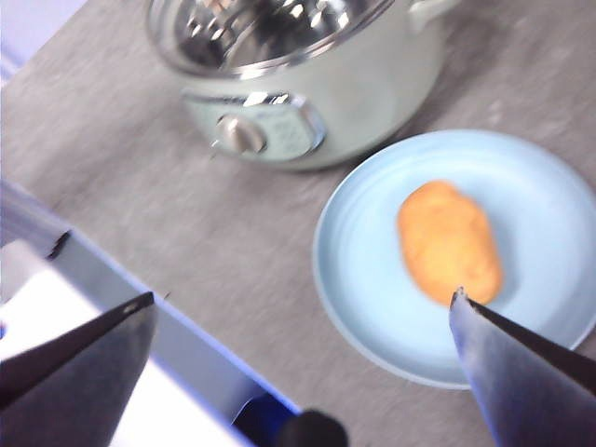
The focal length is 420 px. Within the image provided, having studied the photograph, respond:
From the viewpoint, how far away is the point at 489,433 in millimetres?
263

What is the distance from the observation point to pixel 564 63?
0.368 metres

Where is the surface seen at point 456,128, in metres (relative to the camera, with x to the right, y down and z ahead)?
(0.134, -0.084, 0.374)

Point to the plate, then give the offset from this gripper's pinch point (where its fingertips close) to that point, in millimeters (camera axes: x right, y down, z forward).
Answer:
(372, 270), offset (54, 13, 200)

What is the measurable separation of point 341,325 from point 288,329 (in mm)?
54

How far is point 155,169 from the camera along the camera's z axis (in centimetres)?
48.0

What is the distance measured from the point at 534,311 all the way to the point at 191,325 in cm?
27.0

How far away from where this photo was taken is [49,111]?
2.001ft

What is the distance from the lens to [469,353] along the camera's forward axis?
0.119m

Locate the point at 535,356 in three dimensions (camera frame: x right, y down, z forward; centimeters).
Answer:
(5.1, 3.0, 9.3)

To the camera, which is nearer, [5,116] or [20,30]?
[5,116]

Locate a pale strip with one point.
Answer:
(186, 343)

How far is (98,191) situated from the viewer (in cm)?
49.3

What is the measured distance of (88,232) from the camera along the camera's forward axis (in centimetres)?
46.7

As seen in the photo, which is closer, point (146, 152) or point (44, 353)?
point (44, 353)

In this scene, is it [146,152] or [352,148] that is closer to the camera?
[352,148]

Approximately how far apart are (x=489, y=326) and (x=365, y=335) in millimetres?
205

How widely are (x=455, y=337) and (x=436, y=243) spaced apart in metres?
0.148

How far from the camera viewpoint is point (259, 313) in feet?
1.161
